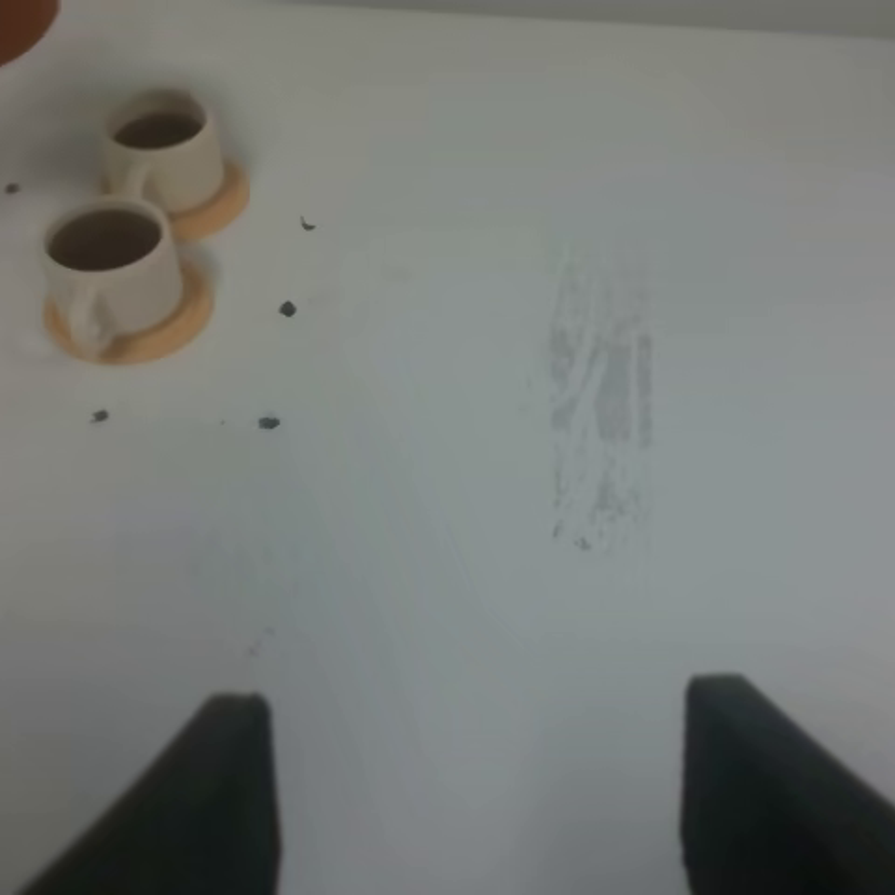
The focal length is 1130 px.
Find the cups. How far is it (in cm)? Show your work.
Location: (109, 261)
Endpoints: (82, 205), (144, 330)
Apparent size = √((144 - 82)² + (330 - 205)²) = 140 px
True size ≈ 6.1 cm
Depth = focal length · true size / apparent size = 1130 · 6.1 / 140 = 49.2 cm
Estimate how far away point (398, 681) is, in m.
0.390
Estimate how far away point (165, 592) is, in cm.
41.4
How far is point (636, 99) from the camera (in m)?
0.639
